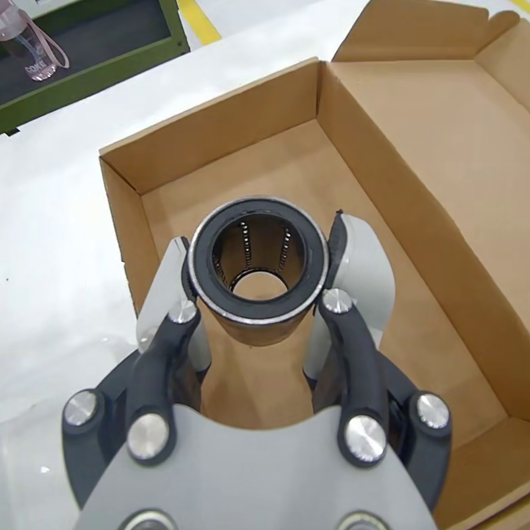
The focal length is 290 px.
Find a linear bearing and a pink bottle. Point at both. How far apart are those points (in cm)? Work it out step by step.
Linear bearing: pixel (261, 310), depth ≈ 10.1 cm
Pink bottle: pixel (14, 33), depth ≈ 60.3 cm
Gap across the image ≈ 74.9 cm
Depth gap = 60.3 - 10.1 = 50.2 cm
Total distance = √(gap across the image² + depth gap²) = √(74.9² + 50.2²) = 90.2 cm
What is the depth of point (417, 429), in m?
0.065
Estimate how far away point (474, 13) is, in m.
0.262
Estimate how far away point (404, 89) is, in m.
0.247
